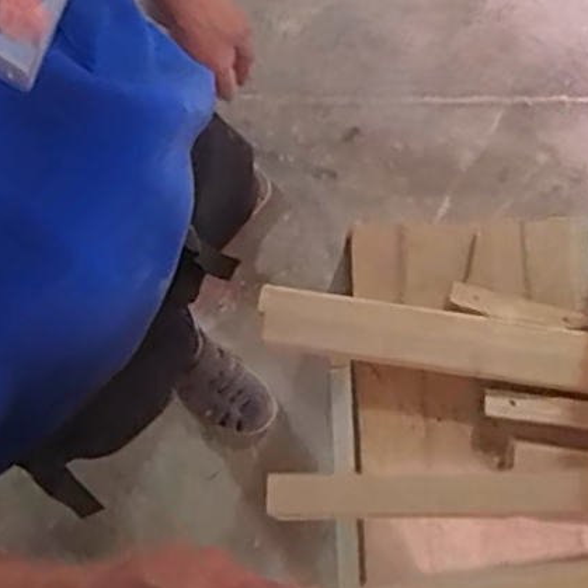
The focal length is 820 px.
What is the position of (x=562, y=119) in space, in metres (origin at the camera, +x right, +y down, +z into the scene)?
(0.492, -0.320, 1.464)

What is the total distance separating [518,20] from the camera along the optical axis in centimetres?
150.4

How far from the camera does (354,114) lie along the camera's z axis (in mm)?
1494

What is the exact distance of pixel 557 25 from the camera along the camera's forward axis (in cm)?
149.3

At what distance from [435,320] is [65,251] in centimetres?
38.2

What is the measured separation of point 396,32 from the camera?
1.513 meters

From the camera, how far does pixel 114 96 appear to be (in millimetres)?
354

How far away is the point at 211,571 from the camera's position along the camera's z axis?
1.554 feet

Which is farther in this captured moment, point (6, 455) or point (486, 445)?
point (486, 445)

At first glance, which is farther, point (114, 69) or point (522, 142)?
point (522, 142)

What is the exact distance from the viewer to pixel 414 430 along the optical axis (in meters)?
0.702

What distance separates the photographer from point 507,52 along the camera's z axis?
1492mm

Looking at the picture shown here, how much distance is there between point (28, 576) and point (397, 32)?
1.291 metres

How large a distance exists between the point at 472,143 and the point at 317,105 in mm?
290

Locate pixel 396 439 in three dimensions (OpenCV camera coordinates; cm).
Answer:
(8.5, 11.8, 69.7)

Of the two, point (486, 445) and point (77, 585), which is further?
point (486, 445)

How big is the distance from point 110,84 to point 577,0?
1.392 m

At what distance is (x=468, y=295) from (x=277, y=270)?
785mm

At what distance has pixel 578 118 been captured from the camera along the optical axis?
1470 mm

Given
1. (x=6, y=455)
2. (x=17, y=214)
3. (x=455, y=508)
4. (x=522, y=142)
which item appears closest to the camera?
(x=17, y=214)

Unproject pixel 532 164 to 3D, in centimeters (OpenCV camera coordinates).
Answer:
(42.8, -23.3, 144.3)

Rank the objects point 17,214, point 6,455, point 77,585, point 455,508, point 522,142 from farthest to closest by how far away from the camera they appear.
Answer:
point 522,142 > point 455,508 > point 6,455 > point 77,585 > point 17,214

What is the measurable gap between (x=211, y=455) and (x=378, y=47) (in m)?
0.800
